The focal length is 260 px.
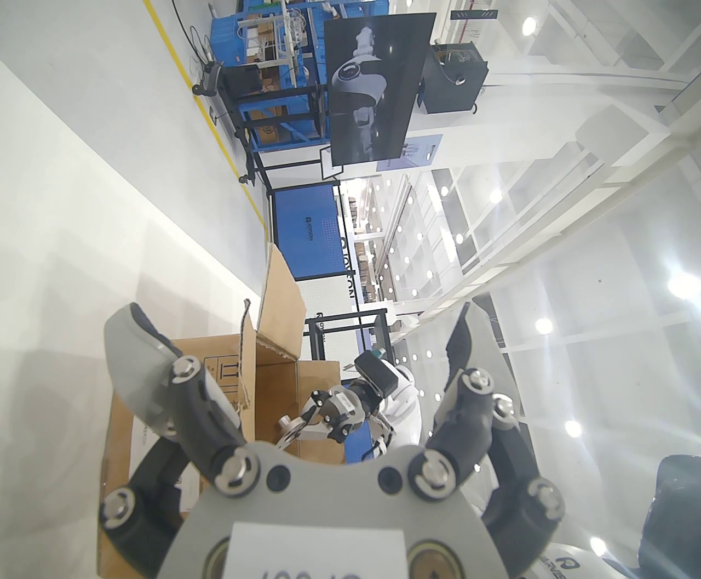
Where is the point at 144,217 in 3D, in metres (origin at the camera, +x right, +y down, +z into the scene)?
(-0.265, -0.106, 0.356)

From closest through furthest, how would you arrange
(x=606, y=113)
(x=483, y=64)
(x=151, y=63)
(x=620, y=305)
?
(x=151, y=63)
(x=483, y=64)
(x=606, y=113)
(x=620, y=305)

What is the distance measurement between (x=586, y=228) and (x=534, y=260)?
91.2 cm

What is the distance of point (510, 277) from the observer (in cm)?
489.1

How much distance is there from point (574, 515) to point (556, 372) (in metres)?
2.402

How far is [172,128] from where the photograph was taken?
1.584 metres

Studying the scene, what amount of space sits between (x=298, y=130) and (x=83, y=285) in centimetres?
330.7

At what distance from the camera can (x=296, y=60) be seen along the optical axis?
7.669 feet

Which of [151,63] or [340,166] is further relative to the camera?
[340,166]

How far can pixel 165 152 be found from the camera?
1.489m

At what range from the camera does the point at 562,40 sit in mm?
2867

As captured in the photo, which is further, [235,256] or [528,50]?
[528,50]

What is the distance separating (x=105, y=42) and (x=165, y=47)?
0.647 meters

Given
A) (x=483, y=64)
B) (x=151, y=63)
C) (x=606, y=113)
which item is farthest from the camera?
(x=606, y=113)

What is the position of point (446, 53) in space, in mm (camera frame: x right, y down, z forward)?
(1109, -2392, 2461)

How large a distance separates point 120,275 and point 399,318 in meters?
6.265

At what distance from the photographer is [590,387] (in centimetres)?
396.5

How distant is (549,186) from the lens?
392.8 cm

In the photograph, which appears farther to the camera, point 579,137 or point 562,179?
point 562,179

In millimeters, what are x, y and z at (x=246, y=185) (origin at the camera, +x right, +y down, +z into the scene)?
(-1019, -1240, 2974)

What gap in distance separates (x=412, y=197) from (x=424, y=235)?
0.880m

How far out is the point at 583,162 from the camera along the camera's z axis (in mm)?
3527

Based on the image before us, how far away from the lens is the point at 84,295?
24.9 cm
